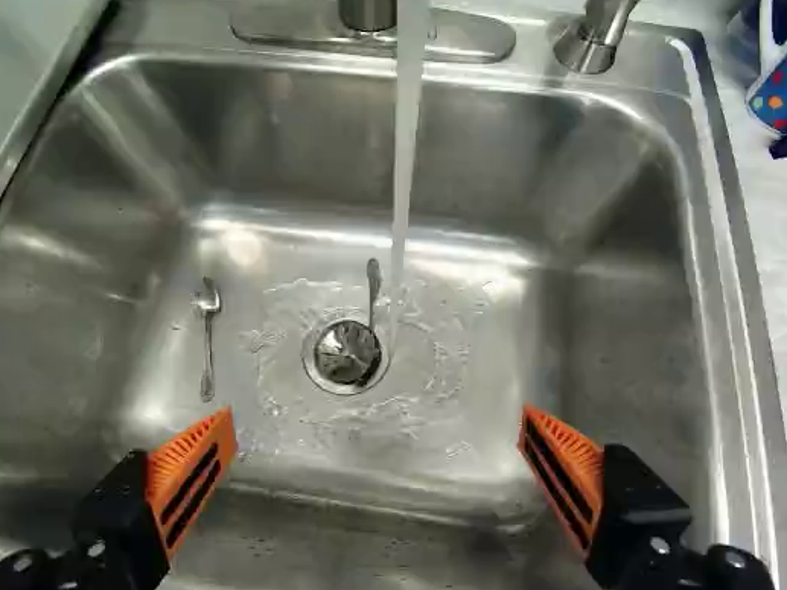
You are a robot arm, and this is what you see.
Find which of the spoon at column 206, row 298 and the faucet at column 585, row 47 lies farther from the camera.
spoon
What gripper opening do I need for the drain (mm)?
102
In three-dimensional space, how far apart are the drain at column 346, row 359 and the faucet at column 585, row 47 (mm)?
392
